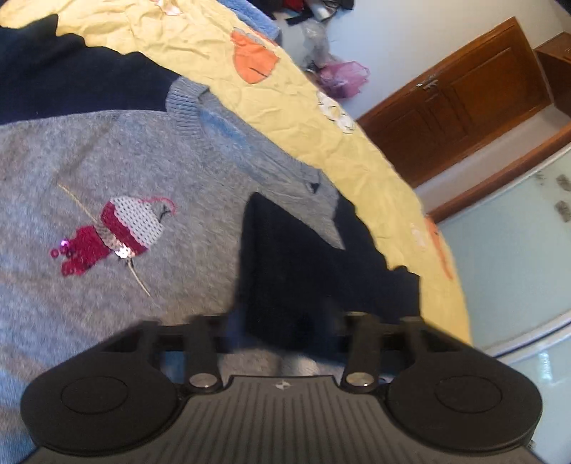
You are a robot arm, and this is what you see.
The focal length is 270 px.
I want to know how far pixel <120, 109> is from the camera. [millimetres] 146 millimetres
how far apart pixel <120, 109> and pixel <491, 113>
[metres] 2.644 metres
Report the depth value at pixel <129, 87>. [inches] 6.1 inches
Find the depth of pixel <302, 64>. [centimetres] 143.4 centimetres
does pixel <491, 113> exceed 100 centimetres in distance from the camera yes
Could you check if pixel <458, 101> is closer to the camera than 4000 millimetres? yes
